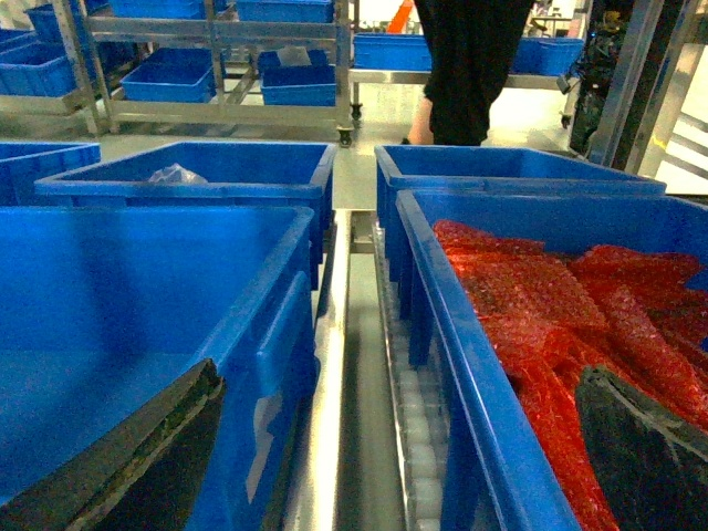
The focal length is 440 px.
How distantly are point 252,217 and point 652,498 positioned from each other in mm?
379

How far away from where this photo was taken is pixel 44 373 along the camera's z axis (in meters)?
0.45

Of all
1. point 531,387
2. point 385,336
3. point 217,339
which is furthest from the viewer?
point 385,336

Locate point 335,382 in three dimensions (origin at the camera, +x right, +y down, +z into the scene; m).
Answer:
(-0.027, 0.103, 0.422)

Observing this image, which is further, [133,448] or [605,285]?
[605,285]

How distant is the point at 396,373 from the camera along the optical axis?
0.45 metres

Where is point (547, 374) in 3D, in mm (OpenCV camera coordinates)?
(129, 70, 312)

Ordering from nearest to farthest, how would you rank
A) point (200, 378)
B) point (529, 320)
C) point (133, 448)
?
point (133, 448)
point (200, 378)
point (529, 320)

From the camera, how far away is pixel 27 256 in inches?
16.82

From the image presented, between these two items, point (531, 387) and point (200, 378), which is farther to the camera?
point (531, 387)

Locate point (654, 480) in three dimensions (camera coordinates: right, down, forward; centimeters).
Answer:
(5.0, 3.5, 7.6)

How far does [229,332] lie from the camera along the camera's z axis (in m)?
0.22

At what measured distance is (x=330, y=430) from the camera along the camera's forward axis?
1.218 ft

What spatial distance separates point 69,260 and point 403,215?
33.8 centimetres

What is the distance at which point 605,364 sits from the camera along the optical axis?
0.35 m

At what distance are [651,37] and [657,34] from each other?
1.1cm

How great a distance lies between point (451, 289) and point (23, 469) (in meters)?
0.37

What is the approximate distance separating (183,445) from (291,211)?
341 millimetres

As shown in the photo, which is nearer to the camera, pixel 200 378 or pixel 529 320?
pixel 200 378

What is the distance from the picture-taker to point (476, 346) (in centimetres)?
23.0

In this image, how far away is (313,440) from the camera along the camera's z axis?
1.181 feet

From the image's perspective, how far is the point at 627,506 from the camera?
0.08 metres

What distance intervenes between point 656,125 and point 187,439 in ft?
3.26
